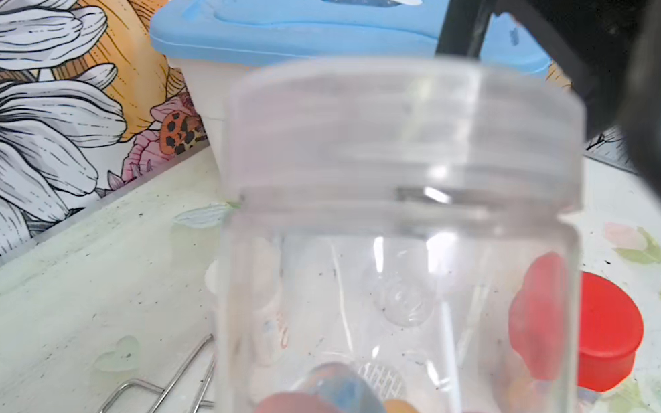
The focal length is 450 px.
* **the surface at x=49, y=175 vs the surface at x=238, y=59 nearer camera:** surface at x=238, y=59
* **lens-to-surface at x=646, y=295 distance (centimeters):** 39.6
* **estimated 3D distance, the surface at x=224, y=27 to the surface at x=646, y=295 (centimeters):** 44.7
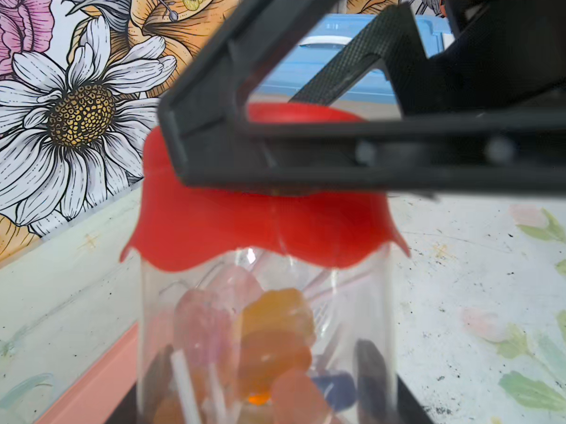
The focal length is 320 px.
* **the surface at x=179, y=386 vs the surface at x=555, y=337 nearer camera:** surface at x=179, y=386
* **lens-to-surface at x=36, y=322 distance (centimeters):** 39.0
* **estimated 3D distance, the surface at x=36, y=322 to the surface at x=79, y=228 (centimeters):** 14.4
